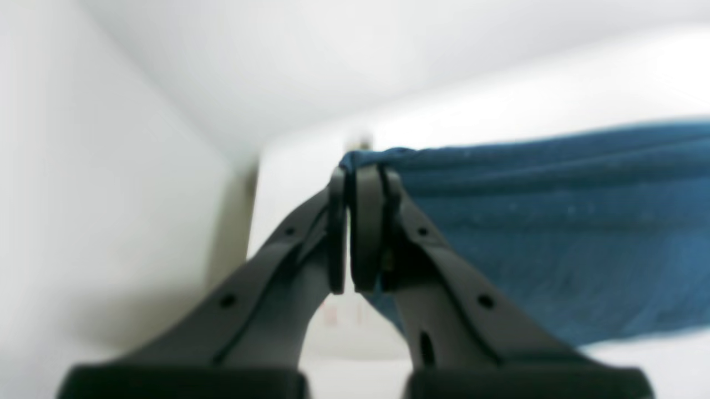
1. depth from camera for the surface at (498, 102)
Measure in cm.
55.2 cm.
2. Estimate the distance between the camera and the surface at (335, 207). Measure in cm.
9.6 cm.
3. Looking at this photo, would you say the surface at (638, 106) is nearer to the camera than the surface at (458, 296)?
Nope.
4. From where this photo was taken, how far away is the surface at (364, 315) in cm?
44.3 cm.
